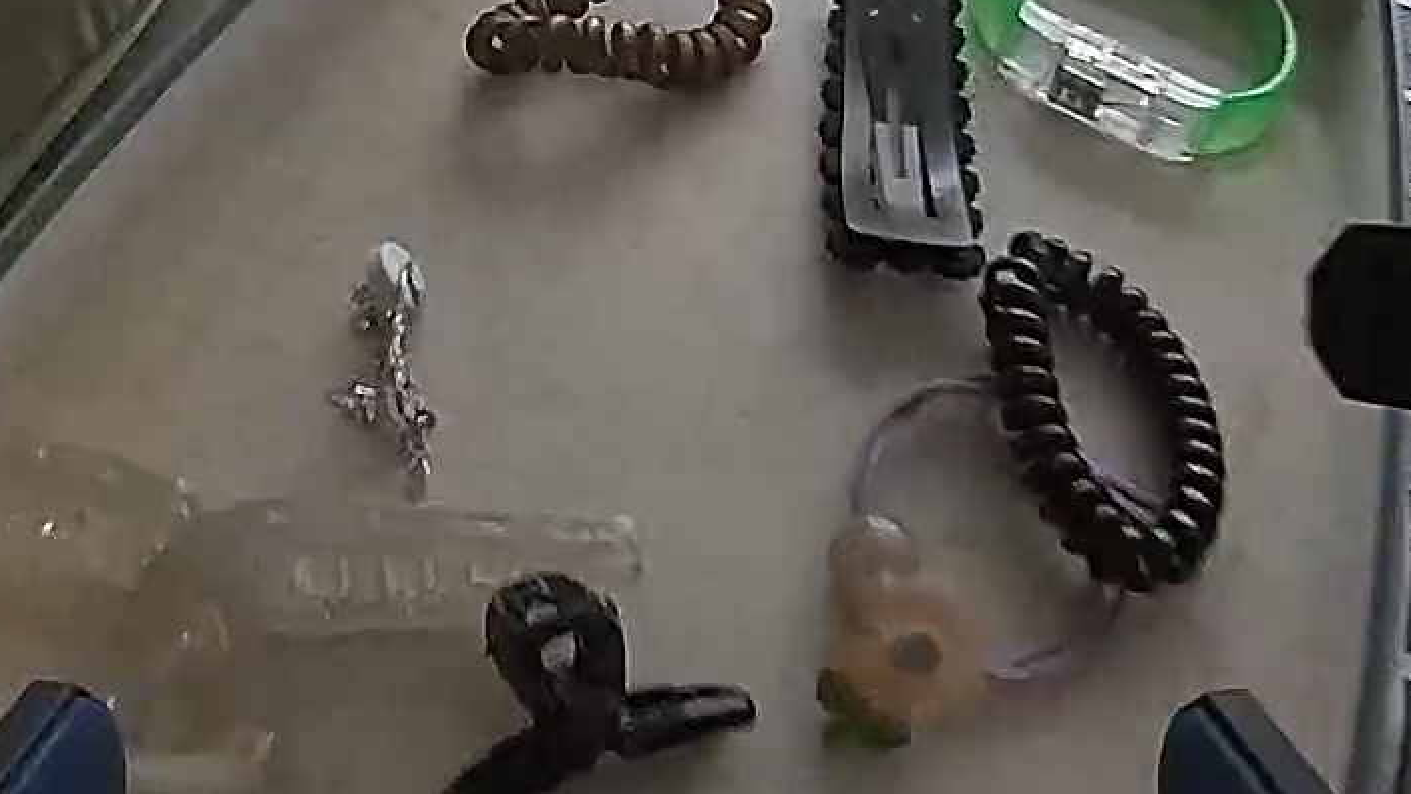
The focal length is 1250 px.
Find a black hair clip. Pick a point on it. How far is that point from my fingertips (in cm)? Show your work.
Where the fingertips would meet: pixel (632, 664), depth ≈ 13.1 cm
Black hair clip: pixel (559, 654), depth ≈ 16.0 cm
Ahead = object depth - fingertip depth = 16.0 - 13.1 = 2.9 cm
Right of the fingertips ≈ -1.0 cm
Down from the fingertips ≈ 0.7 cm
Total distance = √(ahead² + right² + down²) = √(2.9² + (-1.0)² + 0.7²) = 3.1 cm
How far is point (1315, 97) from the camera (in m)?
0.250
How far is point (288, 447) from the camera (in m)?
0.190
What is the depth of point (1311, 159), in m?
0.240
